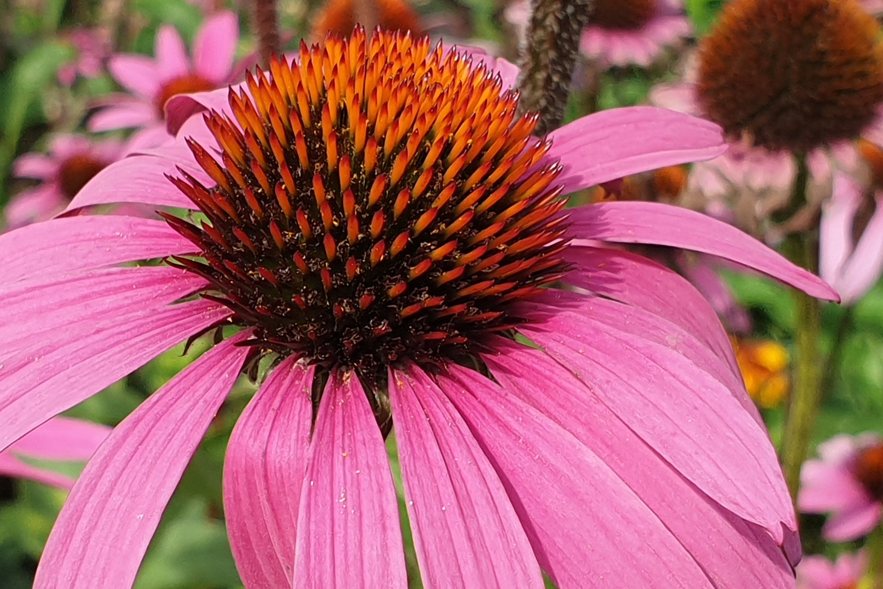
Which lies at a shorter distance from the camera: the flower disc floret at column 375, row 207 or the drooping pink petal at column 480, row 588?
(A) the drooping pink petal
(B) the flower disc floret
=> A
What's the range from the camera to the surface at column 110, row 554?
(A) 229mm
(B) 143mm
=> B
In this picture, how far from the camera is the pink coneflower at column 361, row 343?
(A) 108mm
(B) 348mm
(C) 236mm
(D) 159mm
=> D
what is distance between the flower disc floret at column 375, row 207 and the pink coneflower at column 361, row 343
=> 14mm
distance camera the surface at column 392, row 146
(A) 523mm
(B) 293mm
(C) 164mm
(D) 92mm
=> C
How far away does the surface at column 537, row 289 sit from the point where this was shot?
(A) 163mm
(B) 34mm
(C) 74mm
=> A
The surface at column 808, row 7 is how far from the camera?
(A) 260mm
(B) 446mm
=> A
